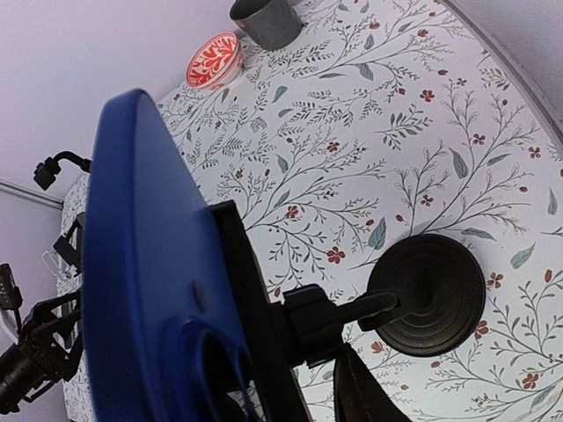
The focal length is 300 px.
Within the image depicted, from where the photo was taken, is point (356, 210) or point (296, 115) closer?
point (356, 210)

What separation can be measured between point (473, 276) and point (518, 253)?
53mm

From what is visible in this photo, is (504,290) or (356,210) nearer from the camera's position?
(504,290)

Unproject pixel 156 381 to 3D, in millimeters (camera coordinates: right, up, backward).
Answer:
(-20, -27, -39)

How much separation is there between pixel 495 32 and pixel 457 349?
366 mm

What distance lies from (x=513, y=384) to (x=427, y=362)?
89 millimetres

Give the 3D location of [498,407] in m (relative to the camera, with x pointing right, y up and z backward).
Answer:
(0.194, -0.178, -0.179)

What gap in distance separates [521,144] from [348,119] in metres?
0.200

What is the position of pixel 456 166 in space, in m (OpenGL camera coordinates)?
(0.173, 0.043, -0.263)

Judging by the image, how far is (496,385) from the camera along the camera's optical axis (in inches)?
7.38

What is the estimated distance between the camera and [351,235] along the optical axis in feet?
0.999

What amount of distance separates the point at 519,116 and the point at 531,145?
3.5cm

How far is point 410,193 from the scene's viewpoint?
28.2 cm

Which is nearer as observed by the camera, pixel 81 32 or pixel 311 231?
pixel 311 231

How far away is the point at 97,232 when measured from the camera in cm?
5.0

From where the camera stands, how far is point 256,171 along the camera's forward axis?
1.293 ft

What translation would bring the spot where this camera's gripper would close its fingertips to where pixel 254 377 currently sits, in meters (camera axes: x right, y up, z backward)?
(-0.009, 0.005, 0.018)

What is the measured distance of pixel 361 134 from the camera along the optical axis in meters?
0.328

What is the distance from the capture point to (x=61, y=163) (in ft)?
2.299

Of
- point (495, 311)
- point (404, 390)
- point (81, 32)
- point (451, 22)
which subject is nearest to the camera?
point (495, 311)

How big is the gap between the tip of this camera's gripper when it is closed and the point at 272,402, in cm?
2.1

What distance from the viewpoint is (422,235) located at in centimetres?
25.3

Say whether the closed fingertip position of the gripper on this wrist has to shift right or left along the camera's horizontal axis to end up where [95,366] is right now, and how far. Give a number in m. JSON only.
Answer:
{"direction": "left", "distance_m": 0.033}

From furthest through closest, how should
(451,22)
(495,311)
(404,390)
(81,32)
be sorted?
(81,32) > (451,22) > (404,390) > (495,311)

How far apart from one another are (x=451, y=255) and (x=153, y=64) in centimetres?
61.7

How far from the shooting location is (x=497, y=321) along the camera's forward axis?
0.206 m

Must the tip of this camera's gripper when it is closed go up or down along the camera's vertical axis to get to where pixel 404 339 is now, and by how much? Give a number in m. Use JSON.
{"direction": "down", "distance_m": 0.063}
